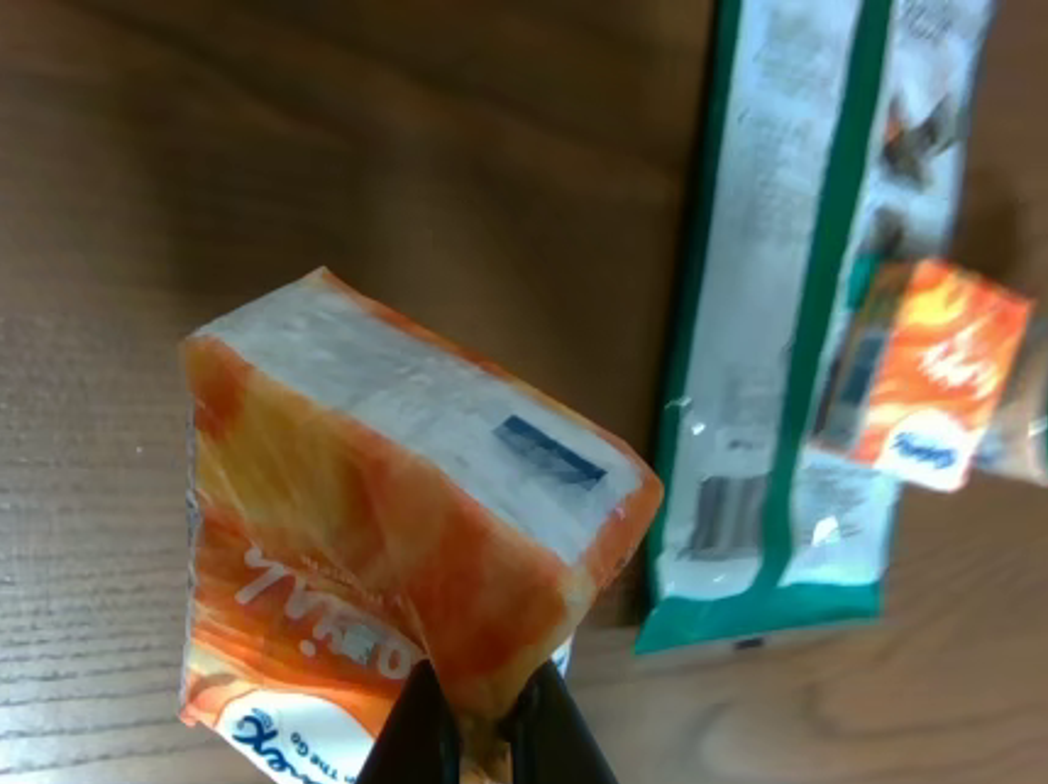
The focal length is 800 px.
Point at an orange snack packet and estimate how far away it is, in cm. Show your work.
Position in the image: (936, 330)
Opposite edges: (884, 469), (960, 271)
Size in pixels = sqrt((960 - 884)^2 + (469 - 271)^2) = 212 px
Real size ≈ 7.4 cm
Depth = focal length * real size / size in pixels = 800 * 7.4 / 212 = 27.9 cm
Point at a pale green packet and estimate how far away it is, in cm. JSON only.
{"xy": [829, 184], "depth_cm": 27.4}
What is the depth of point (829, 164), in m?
0.272
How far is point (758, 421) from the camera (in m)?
0.278
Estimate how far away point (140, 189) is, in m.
0.179
